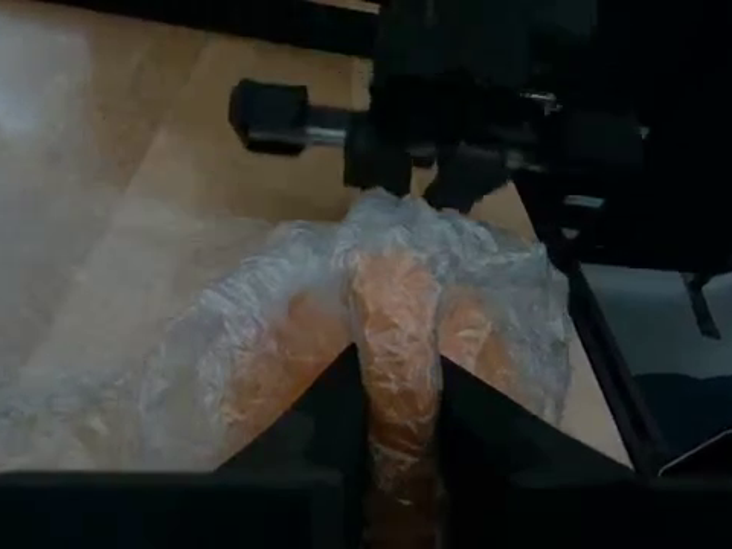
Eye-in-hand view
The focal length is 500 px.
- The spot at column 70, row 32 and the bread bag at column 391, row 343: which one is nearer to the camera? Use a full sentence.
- Of the spot at column 70, row 32 and the bread bag at column 391, row 343, the camera is closer to the bread bag at column 391, row 343.
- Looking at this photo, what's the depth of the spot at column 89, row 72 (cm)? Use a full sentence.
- The range from the camera to the spot at column 89, row 72 is 30.9 centimeters.
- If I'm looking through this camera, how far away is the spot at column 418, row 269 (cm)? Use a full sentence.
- The estimated depth of the spot at column 418, row 269 from the camera is 9.5 centimeters.
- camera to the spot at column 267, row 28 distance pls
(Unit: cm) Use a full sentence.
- In camera coordinates, the spot at column 267, row 28 has a depth of 39.1 centimeters.
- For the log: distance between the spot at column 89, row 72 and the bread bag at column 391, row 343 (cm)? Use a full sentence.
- The spot at column 89, row 72 and the bread bag at column 391, row 343 are 32.3 centimeters apart.
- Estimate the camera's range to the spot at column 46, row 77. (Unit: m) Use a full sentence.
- In camera coordinates, the spot at column 46, row 77 has a depth of 0.293 meters.
